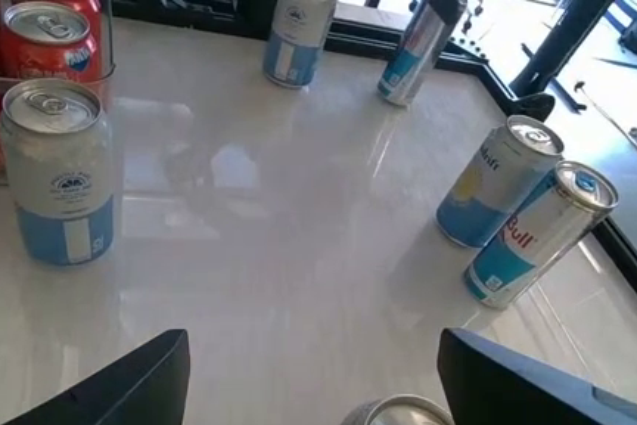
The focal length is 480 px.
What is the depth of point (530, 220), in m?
0.379
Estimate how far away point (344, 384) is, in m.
0.354
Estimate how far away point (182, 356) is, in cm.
9.9
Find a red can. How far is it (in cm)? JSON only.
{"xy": [49, 42], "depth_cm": 31.8}
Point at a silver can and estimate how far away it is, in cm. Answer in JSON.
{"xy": [55, 132], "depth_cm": 27.1}
